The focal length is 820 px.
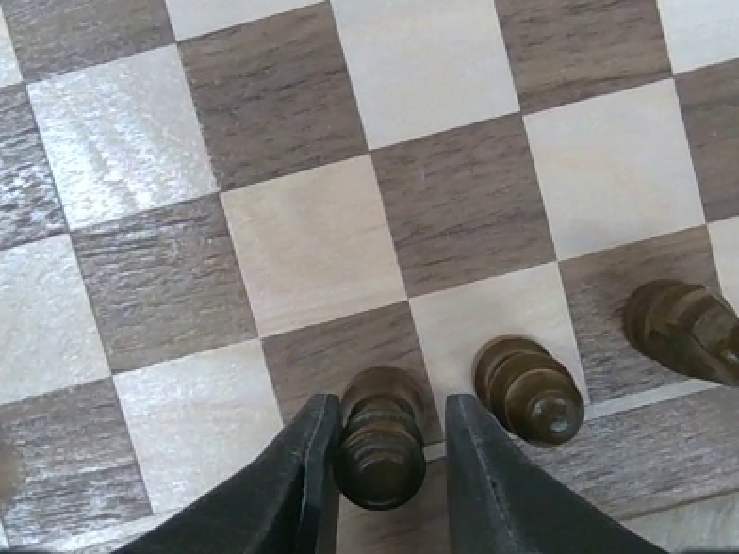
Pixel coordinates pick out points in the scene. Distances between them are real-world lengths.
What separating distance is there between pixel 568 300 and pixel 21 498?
118mm

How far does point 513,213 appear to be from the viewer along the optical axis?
0.161 meters

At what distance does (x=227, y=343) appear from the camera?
164 mm

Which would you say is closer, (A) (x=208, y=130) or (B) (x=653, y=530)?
(A) (x=208, y=130)

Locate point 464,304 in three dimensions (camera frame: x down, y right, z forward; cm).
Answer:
(0.6, 1.9, 16.2)

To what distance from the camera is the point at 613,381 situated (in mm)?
162

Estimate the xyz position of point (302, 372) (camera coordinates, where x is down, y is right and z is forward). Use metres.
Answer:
(0.019, -0.013, 0.164)

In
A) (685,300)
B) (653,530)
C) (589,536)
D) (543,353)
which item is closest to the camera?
(589,536)

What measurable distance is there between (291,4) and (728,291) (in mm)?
103

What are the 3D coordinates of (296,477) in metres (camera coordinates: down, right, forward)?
(0.025, -0.009, 0.102)

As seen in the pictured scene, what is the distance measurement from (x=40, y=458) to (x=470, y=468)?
3.96 inches

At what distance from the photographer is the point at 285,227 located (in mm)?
163

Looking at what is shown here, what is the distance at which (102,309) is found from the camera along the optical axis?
0.164 m

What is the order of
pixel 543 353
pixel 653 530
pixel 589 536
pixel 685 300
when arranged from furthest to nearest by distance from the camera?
pixel 653 530 > pixel 543 353 > pixel 685 300 > pixel 589 536

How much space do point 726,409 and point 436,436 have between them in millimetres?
59

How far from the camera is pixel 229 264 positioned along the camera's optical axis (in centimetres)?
16.3

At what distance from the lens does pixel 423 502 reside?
16.5cm

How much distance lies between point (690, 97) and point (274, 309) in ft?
0.301

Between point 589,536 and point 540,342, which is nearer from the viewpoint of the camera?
point 589,536

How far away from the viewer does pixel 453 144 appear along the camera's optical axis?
16.1 cm

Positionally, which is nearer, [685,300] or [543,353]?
[685,300]

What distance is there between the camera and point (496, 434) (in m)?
0.119

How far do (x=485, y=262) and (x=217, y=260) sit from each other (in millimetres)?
53
